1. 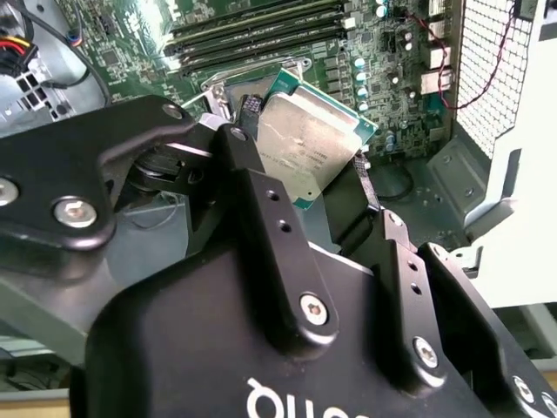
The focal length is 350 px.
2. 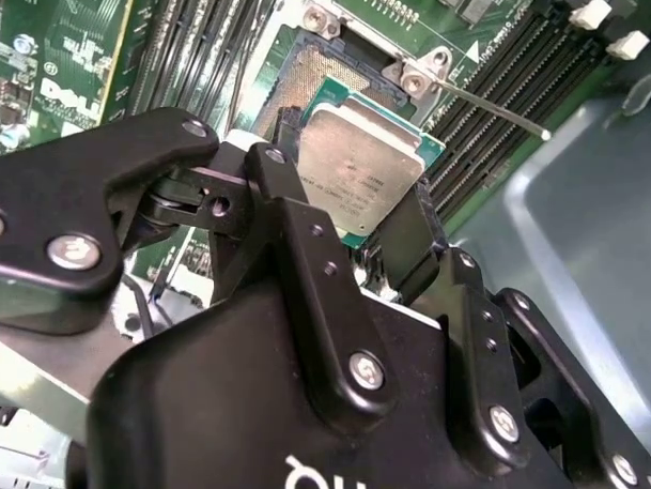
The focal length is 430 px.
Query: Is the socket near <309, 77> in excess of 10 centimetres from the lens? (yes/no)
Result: yes
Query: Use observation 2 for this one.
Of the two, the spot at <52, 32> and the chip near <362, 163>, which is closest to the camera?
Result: the chip near <362, 163>
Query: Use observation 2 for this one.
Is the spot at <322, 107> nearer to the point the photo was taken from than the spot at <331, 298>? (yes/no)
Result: no
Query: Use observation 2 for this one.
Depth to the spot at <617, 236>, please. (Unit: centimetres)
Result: 14.4 centimetres
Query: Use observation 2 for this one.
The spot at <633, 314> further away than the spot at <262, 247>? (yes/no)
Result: yes
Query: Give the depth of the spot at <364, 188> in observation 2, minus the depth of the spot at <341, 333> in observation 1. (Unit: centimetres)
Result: 7.6 centimetres
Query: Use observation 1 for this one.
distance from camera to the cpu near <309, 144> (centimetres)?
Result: 14.5 centimetres
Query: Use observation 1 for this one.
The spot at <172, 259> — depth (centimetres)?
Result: 32.7 centimetres
